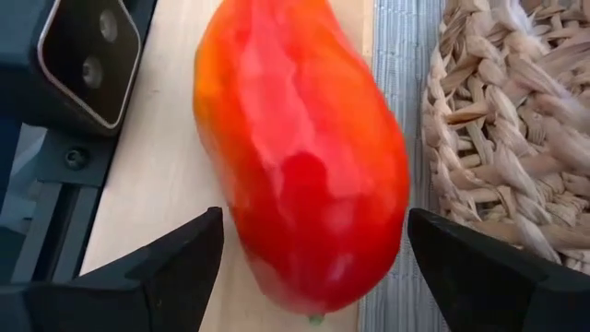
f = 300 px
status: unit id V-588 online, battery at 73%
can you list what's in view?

a red-orange fruit or vegetable, a woven straw item, black gripper parts, a pale wooden surface and a grey ribbed surface

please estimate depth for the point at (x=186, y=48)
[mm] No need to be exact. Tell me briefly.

About 129 mm from the camera.

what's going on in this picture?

a shiny red and orange fruit or vegetable sits between two dark gripper fingers, with something woven off to the right.

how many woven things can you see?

there's just one.

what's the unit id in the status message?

it's V-588

